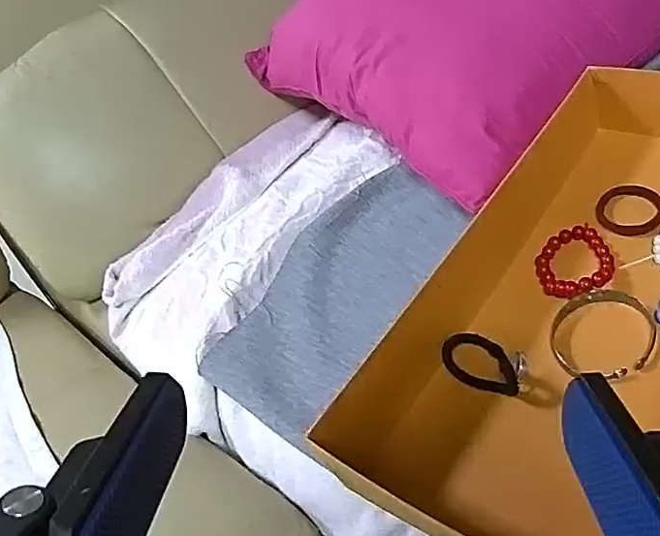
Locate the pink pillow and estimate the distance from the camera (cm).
(x=468, y=35), 45.1 centimetres

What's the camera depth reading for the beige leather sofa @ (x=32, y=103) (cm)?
Its depth is about 58.3 centimetres.

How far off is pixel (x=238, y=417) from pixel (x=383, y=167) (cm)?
Around 25.6 centimetres, point to point.

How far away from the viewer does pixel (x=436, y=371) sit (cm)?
Looks like 34.7 centimetres.

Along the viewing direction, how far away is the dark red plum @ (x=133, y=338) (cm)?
I can't spot any dark red plum.

